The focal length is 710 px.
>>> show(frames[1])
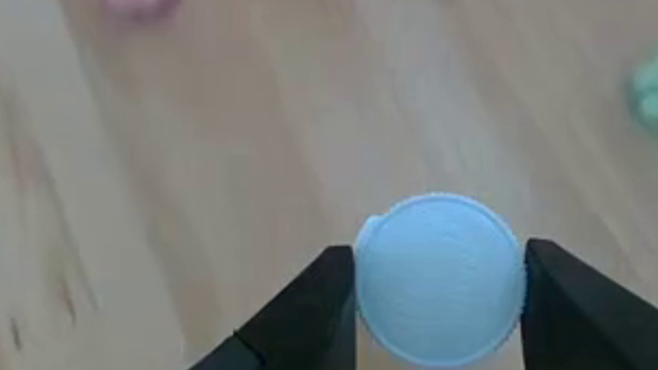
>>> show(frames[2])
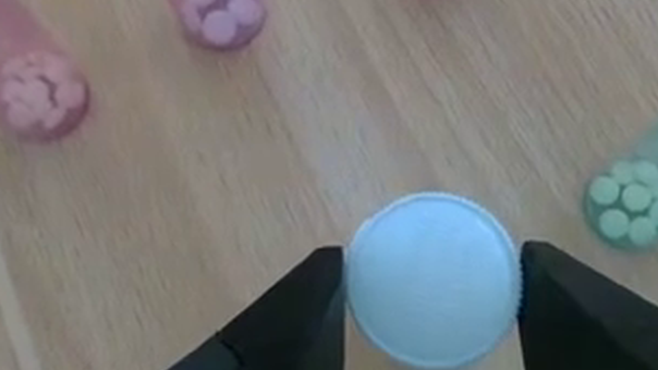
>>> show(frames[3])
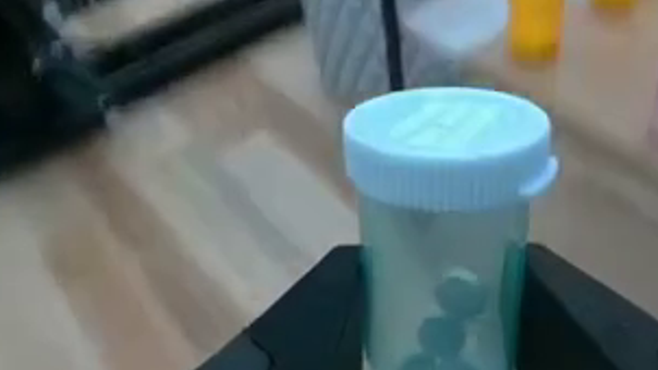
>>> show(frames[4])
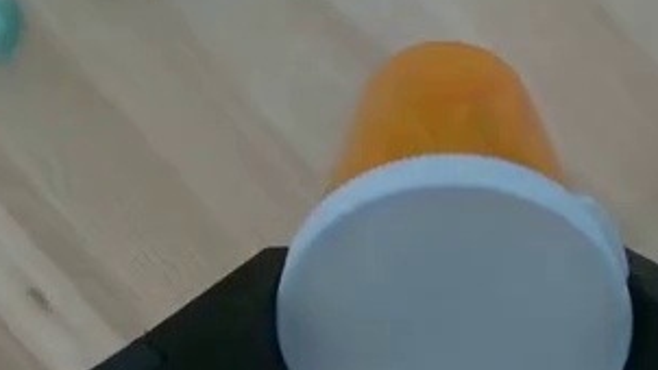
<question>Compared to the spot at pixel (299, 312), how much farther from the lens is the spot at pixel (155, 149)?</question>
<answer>Roughly 11.6 centimetres farther from the camera.</answer>
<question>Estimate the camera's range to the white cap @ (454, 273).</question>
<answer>Approximately 8.6 centimetres.</answer>
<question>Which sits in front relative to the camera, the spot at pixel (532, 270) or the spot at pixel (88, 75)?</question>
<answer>The spot at pixel (532, 270) is closer.</answer>
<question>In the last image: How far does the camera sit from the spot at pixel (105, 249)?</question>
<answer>It's 21.1 centimetres away.</answer>
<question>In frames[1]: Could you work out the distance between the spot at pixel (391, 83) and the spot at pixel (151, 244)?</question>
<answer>7.4 centimetres or so.</answer>
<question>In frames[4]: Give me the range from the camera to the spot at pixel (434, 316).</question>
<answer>Roughly 8.8 centimetres.</answer>
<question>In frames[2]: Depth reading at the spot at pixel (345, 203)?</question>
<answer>17.1 centimetres from the camera.</answer>
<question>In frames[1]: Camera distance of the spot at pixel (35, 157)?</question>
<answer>I'd say 34.0 centimetres.</answer>
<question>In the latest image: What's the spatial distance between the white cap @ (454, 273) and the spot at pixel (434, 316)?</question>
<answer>Estimated: 0.7 centimetres.</answer>
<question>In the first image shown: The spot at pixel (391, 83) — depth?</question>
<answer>Around 18.7 centimetres.</answer>
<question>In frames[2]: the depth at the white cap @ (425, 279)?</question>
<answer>The white cap @ (425, 279) sits about 10.4 centimetres away.</answer>
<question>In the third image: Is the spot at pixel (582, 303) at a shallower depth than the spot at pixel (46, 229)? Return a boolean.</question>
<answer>True</answer>
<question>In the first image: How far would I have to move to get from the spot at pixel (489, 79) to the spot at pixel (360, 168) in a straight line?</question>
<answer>Somewhere around 4.2 centimetres.</answer>
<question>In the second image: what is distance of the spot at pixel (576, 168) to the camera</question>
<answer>17.1 centimetres.</answer>
